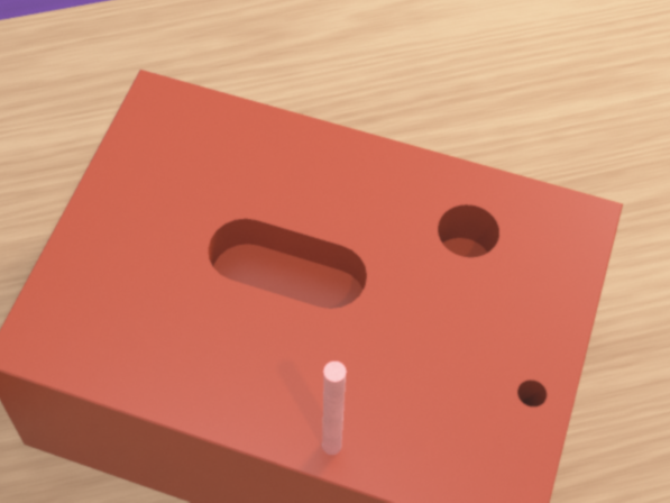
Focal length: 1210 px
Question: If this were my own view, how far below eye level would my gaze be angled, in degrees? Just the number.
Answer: 60

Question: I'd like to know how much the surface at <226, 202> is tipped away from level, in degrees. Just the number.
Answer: 0

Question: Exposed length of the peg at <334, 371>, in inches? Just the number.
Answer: 2

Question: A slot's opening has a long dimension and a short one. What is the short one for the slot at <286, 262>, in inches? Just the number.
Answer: 1

